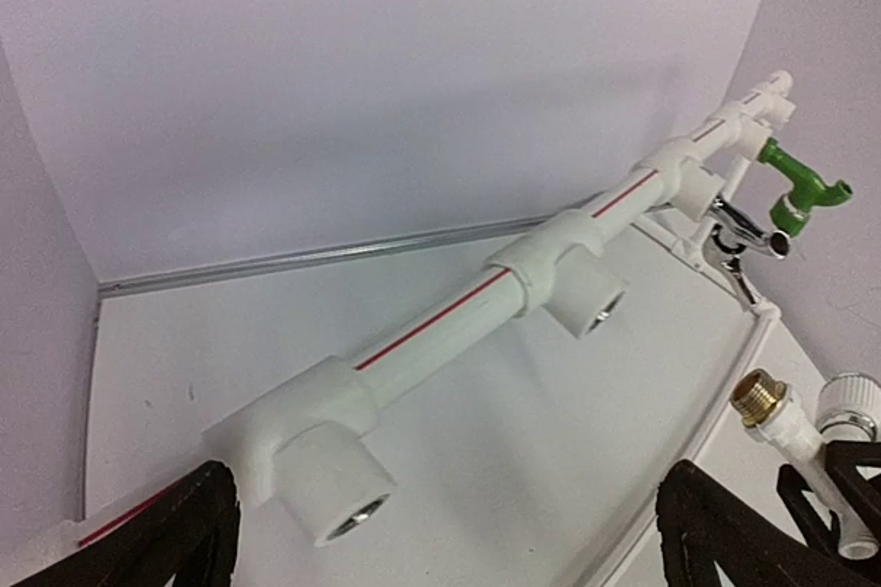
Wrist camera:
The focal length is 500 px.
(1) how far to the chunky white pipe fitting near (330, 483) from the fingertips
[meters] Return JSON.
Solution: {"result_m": 0.071}
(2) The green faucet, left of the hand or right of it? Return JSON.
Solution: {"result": "right"}
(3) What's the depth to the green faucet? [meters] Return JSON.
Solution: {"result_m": 0.396}
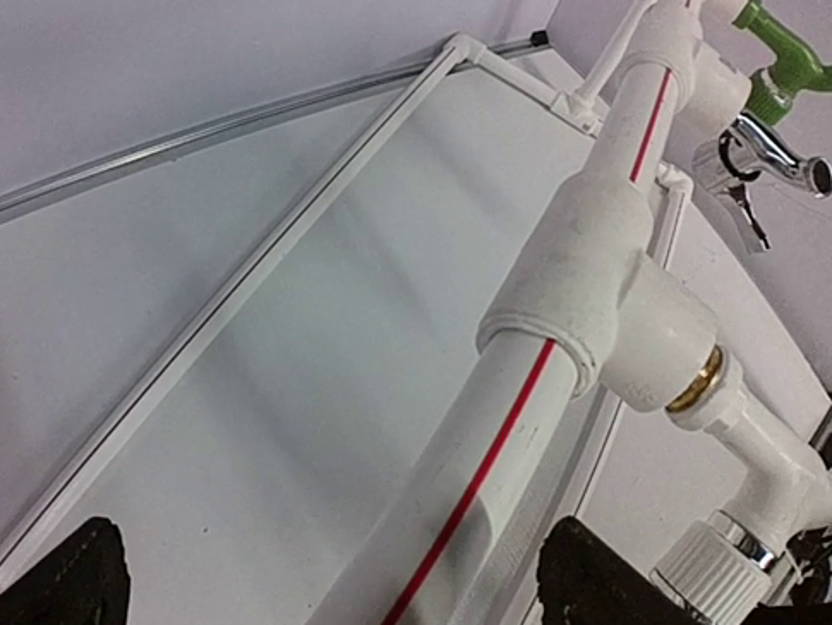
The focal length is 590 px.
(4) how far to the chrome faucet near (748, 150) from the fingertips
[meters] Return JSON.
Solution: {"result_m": 0.266}
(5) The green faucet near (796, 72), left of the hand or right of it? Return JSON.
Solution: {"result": "right"}
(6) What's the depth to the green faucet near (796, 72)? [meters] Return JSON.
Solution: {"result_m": 0.302}
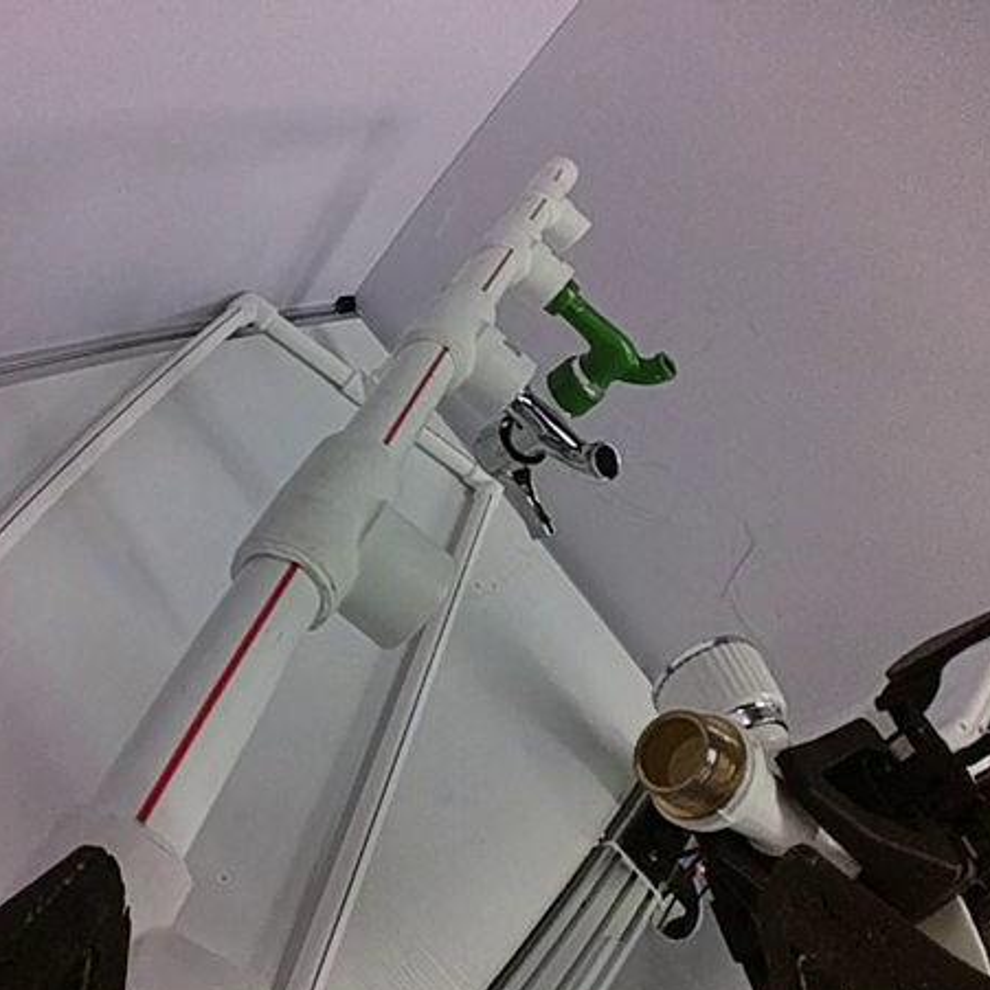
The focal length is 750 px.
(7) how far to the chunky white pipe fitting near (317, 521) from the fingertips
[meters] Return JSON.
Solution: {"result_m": 0.139}
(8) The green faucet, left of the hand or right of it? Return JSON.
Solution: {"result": "right"}
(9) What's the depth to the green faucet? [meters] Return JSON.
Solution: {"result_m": 0.503}
